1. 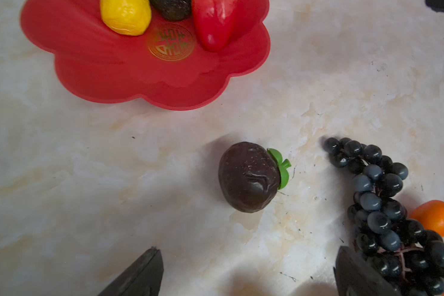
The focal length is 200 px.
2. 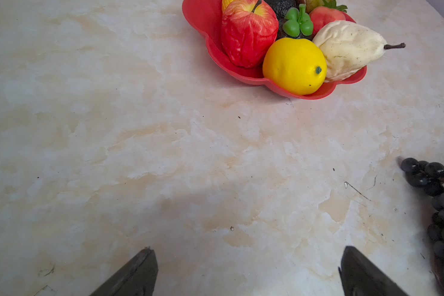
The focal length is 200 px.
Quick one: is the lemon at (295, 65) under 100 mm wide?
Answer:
yes
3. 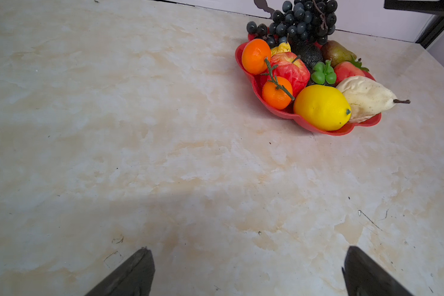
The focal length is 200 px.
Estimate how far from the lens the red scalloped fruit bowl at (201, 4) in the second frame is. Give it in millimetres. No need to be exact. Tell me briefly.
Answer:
Around 262 mm.
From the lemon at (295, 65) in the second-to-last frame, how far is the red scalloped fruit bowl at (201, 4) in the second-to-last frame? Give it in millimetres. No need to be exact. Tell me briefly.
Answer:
I'd say 151 mm.
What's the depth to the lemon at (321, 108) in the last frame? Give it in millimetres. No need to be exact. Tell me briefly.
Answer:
It's roughly 265 mm from the lens.
